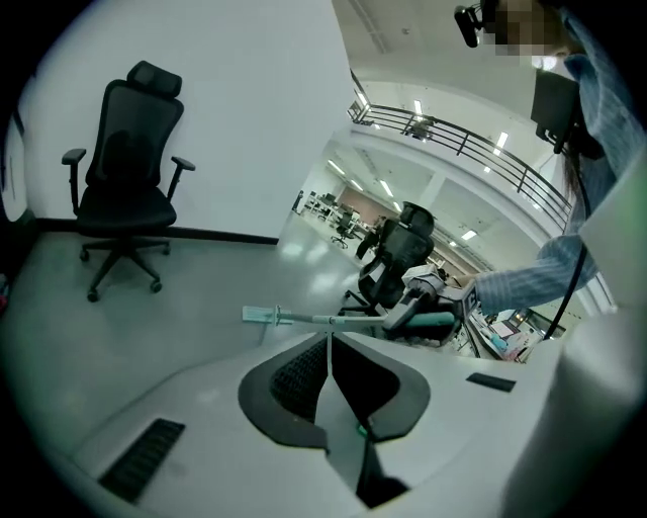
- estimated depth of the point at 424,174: 278 cm
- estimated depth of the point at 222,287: 96 cm
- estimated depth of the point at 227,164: 101 cm
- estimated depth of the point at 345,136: 333 cm
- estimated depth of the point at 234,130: 86 cm
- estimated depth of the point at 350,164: 447 cm
